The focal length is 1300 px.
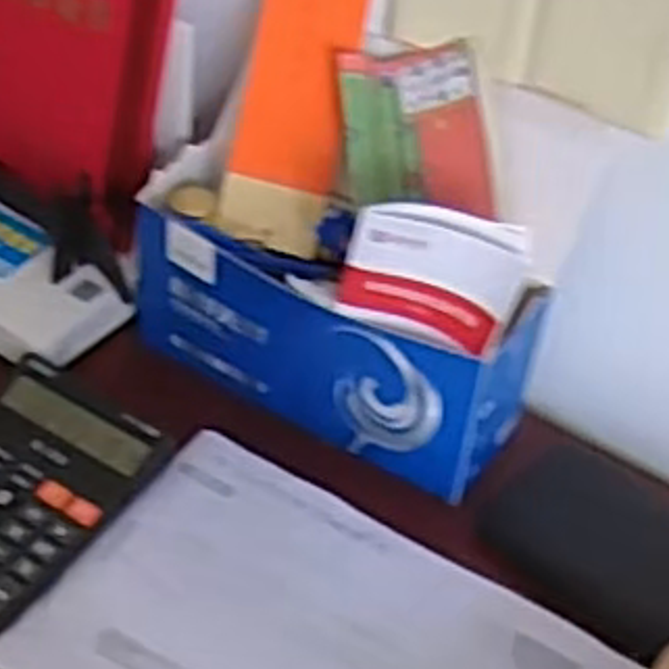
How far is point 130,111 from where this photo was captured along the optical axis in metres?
0.833

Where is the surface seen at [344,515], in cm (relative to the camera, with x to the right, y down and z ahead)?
(0.6, 10.8, 76.9)

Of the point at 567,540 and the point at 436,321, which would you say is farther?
the point at 567,540

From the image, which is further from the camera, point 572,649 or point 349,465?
point 349,465

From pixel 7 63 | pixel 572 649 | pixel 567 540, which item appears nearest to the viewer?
pixel 572 649

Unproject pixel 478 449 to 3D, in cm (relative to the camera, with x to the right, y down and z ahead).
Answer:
(8.2, 6.7, 75.8)

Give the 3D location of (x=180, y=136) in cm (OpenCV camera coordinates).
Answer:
(-10.1, -12.8, 84.8)

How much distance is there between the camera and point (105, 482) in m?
0.754

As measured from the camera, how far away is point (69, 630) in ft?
2.244

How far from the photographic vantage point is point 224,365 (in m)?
0.820

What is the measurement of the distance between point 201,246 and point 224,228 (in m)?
0.039

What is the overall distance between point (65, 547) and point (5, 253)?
24.2 cm

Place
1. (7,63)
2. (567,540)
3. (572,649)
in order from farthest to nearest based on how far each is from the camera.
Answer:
1. (7,63)
2. (567,540)
3. (572,649)

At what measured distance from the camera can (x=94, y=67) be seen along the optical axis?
0.832m

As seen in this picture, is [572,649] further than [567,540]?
No

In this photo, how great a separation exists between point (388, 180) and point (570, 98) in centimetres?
10.9

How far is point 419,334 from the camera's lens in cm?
72.0

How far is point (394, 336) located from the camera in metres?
0.726

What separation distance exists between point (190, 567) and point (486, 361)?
201mm

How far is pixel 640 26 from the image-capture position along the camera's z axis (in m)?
0.687

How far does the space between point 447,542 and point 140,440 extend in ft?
0.632

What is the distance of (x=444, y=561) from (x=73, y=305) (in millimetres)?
291

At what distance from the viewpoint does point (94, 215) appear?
0.859 m
